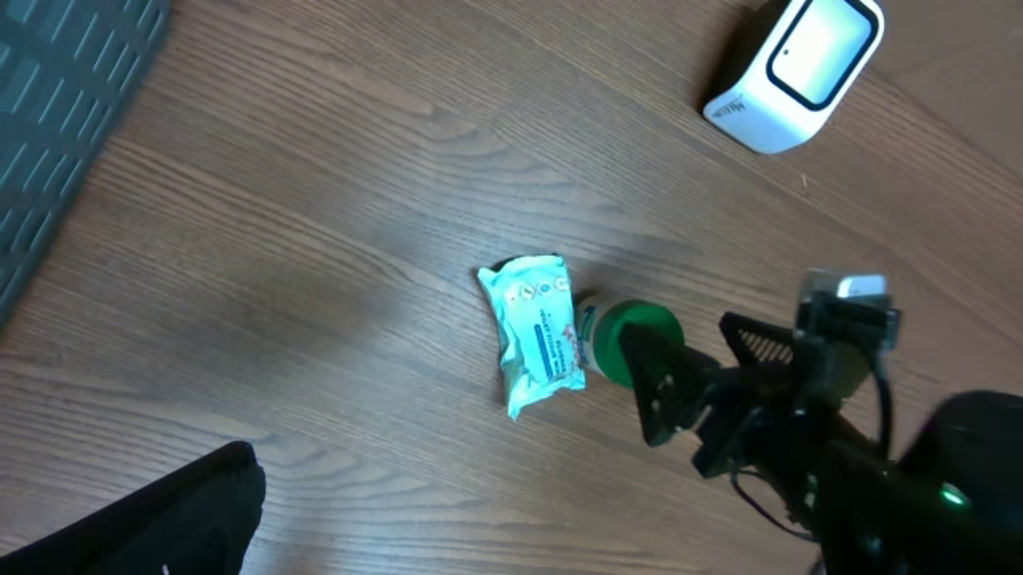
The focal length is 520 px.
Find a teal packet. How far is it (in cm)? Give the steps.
Position in the image: (528, 288)
Endpoints: (519, 257), (549, 394)
Size in pixels = √((549 − 519)² + (394 − 257)²) = 140 px
True size ≈ 11.5 cm
Distance = focal length × true size / size in pixels = 520 × 11.5 / 140 = 42.7 cm
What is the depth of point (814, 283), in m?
0.271
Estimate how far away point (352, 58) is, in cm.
39.6
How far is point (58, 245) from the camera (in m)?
0.352
